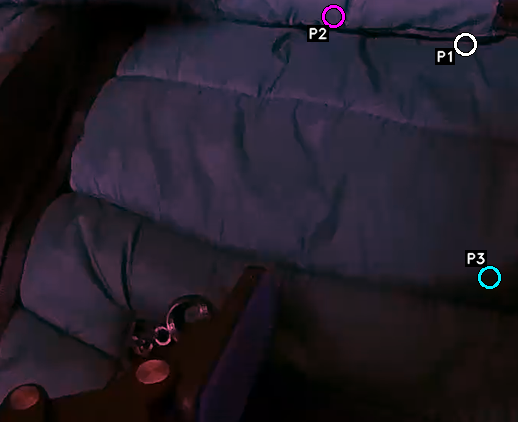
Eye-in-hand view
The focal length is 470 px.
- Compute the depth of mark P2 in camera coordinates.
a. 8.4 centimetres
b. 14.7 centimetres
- b
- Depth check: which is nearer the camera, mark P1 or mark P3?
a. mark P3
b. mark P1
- a
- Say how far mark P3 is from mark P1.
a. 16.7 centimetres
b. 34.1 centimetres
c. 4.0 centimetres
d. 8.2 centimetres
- d
